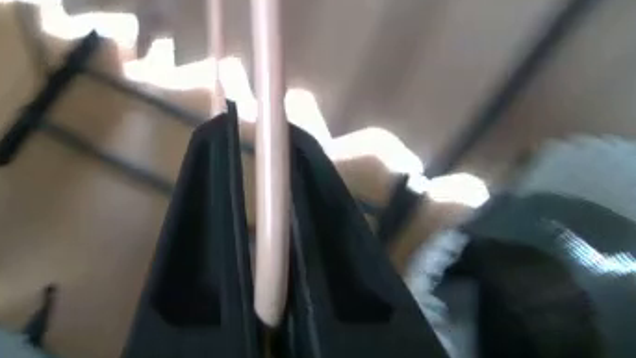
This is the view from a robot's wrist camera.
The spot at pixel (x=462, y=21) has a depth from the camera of 921 millimetres.
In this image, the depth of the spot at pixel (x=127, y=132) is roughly 1213 millimetres.
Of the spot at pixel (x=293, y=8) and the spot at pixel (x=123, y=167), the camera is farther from the spot at pixel (x=123, y=167).
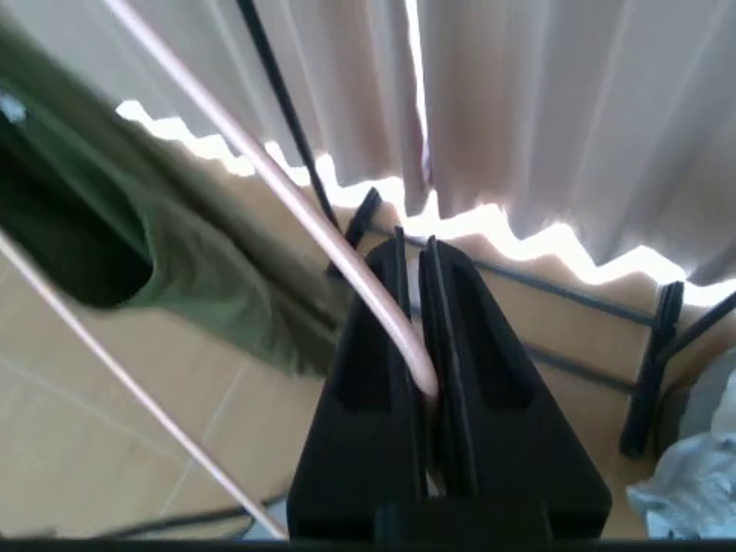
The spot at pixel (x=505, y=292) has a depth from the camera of 1164 millimetres.
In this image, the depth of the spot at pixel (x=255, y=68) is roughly 1035 millimetres.
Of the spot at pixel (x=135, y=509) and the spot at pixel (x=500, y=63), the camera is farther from the spot at pixel (x=135, y=509).
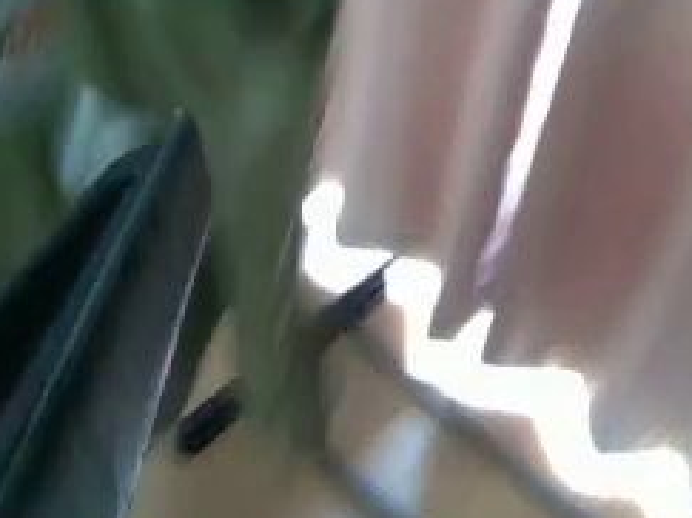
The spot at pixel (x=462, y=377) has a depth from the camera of 1292 millimetres.
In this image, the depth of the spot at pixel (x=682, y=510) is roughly 1171 millimetres.
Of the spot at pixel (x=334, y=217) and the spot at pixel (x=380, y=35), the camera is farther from the spot at pixel (x=334, y=217).
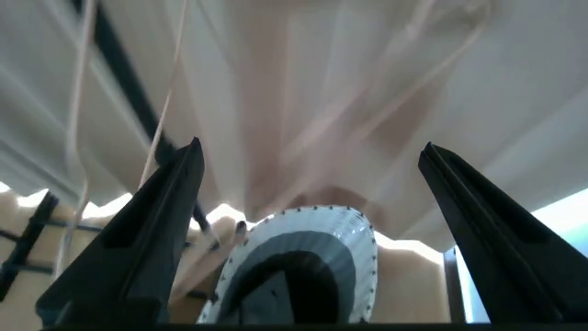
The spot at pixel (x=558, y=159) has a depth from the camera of 579 millimetres.
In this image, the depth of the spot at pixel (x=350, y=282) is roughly 825 millimetres.
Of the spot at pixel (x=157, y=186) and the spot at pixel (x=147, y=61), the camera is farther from the spot at pixel (x=147, y=61).
